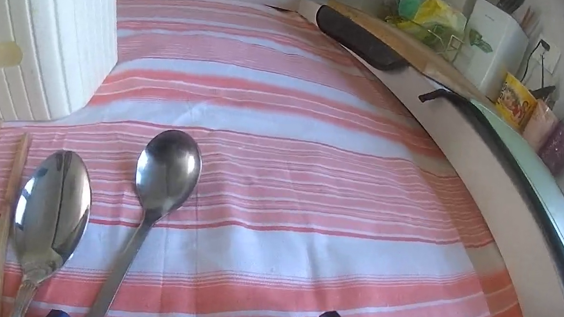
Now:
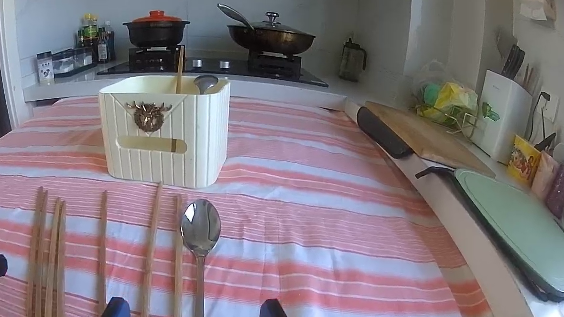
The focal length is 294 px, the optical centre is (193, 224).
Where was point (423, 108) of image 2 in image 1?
[396, 20]
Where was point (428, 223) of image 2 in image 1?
[439, 170]
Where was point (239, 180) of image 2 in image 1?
[130, 96]
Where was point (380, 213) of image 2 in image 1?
[376, 151]
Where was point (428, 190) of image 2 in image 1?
[434, 121]
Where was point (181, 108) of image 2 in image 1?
out of view
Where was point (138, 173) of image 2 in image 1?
out of view
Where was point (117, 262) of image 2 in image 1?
out of view
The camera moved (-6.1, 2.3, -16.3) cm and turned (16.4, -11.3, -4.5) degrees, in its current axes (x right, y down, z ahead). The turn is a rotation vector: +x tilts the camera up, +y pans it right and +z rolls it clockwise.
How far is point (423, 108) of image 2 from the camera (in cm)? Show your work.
Same point in image 1: (396, 20)
Lens distortion: too large to triangulate
Estimated depth ≈ 63.4 cm
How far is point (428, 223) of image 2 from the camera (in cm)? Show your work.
Same point in image 1: (439, 170)
Lens distortion: too large to triangulate
Estimated depth ≈ 32.3 cm
